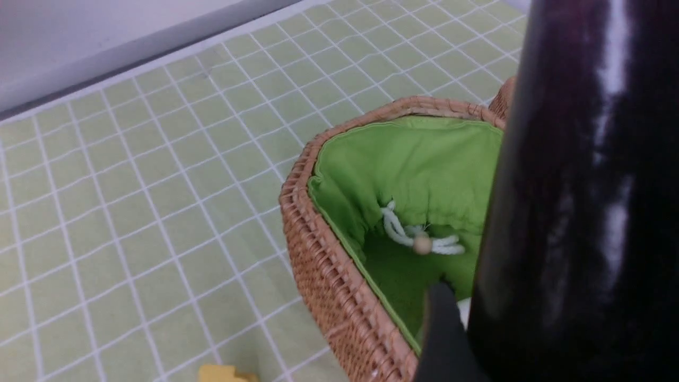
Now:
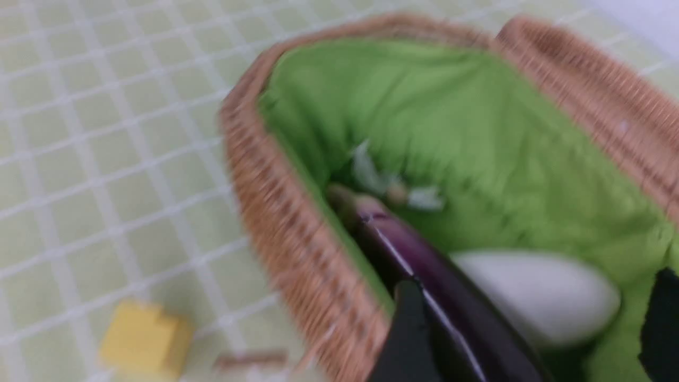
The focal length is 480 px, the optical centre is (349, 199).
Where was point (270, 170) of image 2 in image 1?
[321, 241]
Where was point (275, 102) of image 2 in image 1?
[320, 182]
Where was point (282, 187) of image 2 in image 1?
[330, 254]
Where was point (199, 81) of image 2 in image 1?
[252, 160]
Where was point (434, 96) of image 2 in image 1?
[449, 159]
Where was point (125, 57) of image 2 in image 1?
[189, 146]
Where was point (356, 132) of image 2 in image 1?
[384, 194]
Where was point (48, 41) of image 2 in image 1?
[126, 140]
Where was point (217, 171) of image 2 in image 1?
[274, 236]
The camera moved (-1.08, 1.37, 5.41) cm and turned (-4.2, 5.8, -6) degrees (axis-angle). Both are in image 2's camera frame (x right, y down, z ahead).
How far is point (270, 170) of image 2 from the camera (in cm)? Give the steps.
Match in image 1: (321, 241)
Lens distortion: small
With the camera's turn undone = (321, 241) rotated by (4.2, -5.8, 6) degrees = (270, 200)
Parallax in y = 200 - 170 = 30 px
Pixels from centre = 200 - 199 = 1 px
Depth = (focal length * move down - pixels from centre * move ahead) / parallax = (480 * 1.37 - 1 * 5.41) / 30 = (657.6 - 5.41) / 30 = 652.19 / 30 = 21.7 cm
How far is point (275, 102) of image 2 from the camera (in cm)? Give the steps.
Match in image 1: (320, 182)
Lens distortion: small
With the camera's turn undone = (320, 182) rotated by (4.2, -5.8, 6) degrees = (274, 141)
Parallax in y = 141 - 102 = 39 px
Pixels from centre = 141 - 199 = -58 px
Depth = (focal length * move down - pixels from centre * move ahead) / parallax = (480 * 1.37 - (-58) * 5.41) / 39 = (657.6 - (-313.78)) / 39 = 971.38 / 39 = 24.9 cm
